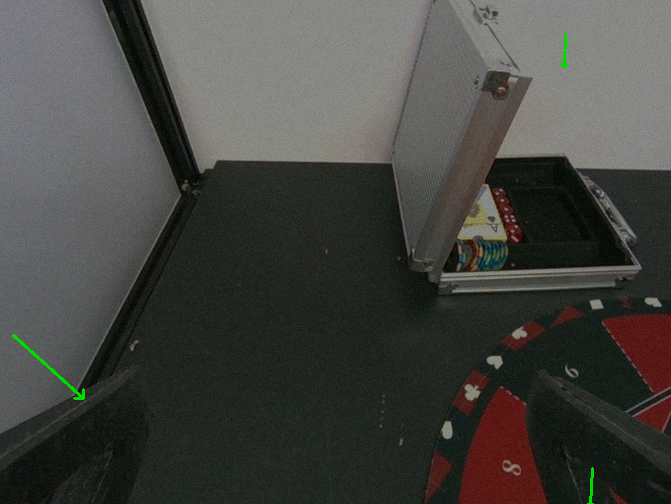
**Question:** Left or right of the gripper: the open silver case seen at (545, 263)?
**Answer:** Easy: right.

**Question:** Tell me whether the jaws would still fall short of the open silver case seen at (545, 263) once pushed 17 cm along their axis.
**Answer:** yep

